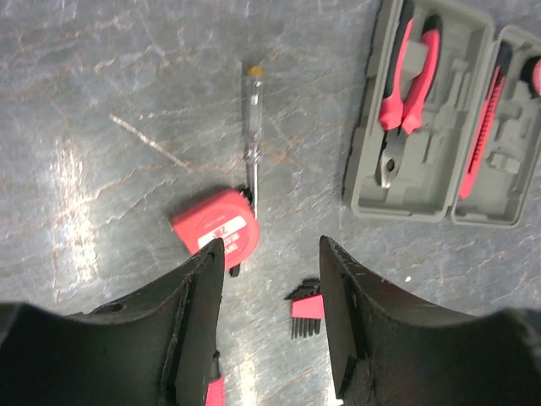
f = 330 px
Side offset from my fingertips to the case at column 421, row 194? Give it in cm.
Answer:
right: 15.6 cm
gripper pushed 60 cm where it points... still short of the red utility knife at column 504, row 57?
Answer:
no
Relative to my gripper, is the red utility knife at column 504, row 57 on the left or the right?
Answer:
right
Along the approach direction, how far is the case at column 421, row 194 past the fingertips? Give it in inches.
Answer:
5.9 in
